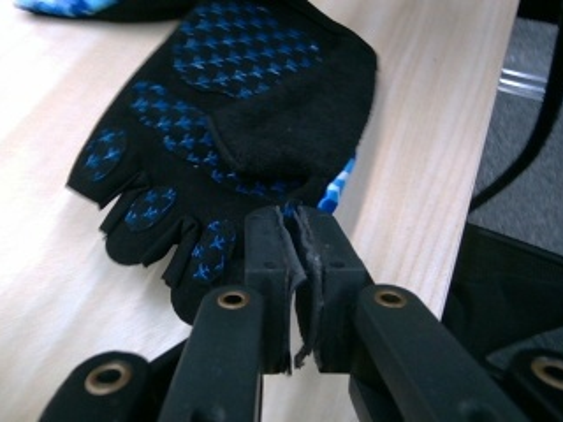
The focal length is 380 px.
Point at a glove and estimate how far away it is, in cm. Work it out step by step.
Pixel: (229, 83)
Opposite edges: (141, 66), (297, 201)
Span in the image = sqrt((297 - 141)**2 + (201 - 66)**2) = 206 px
Real span ~ 6.0 cm
Distance from the camera = focal length * real span / span in the image = 380 * 6.0 / 206 = 11.1 cm
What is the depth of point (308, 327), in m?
0.076
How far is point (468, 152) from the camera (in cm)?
15.3
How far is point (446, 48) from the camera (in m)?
0.182
